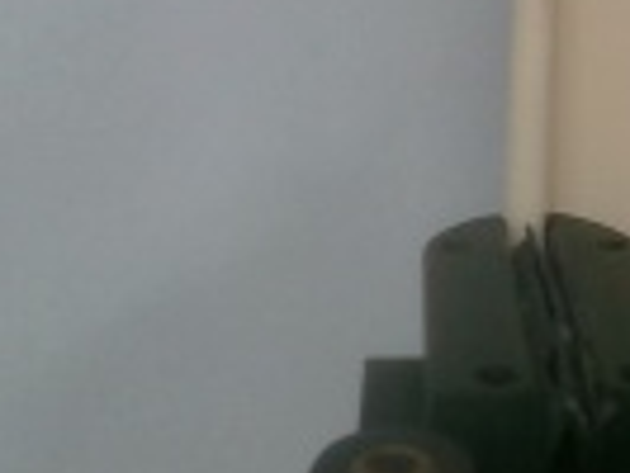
If you measured straight from point (381, 68) to point (73, 139) with a ruler, what would you get? Round it.
Answer:
Somewhere around 5 cm.
Check: point (485, 120) nearer than 20 cm to camera? Reply YES or NO.
Answer:
YES
Work out how far point (381, 68) is from the camera's viewpoint. Round it.
Answer:
Roughly 15 cm from the viewpoint.
Quick one: depth of point (291, 2)? Round it.
Answer:
That's 16 cm.
30 cm — is point (381, 44) closer than that to the camera? Reply YES or NO.
Answer:
YES
